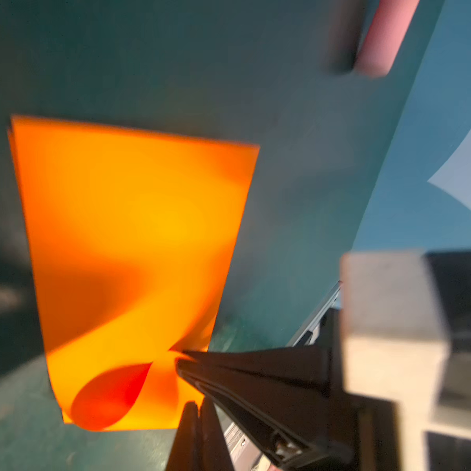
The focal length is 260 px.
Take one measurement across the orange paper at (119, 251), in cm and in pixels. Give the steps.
Physical span: about 12.0 cm
Edges: (96, 430), (135, 130)
Apparent span = sqrt((135 - 96)^2 + (430 - 130)^2) = 303 px
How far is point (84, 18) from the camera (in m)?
0.065
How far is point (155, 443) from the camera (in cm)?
18.0
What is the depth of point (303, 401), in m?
0.126
